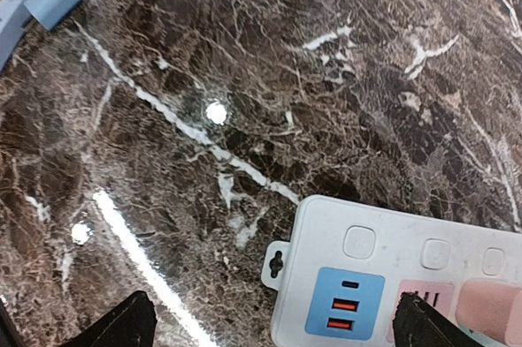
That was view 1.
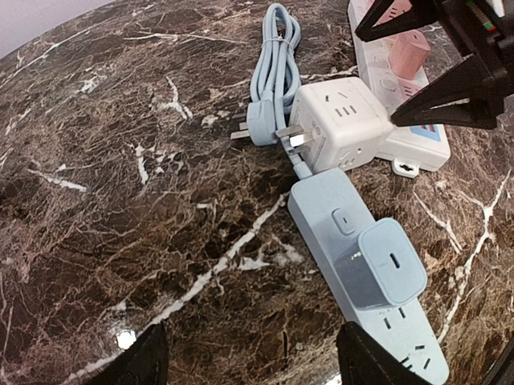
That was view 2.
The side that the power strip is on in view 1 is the right.
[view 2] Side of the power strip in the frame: right.
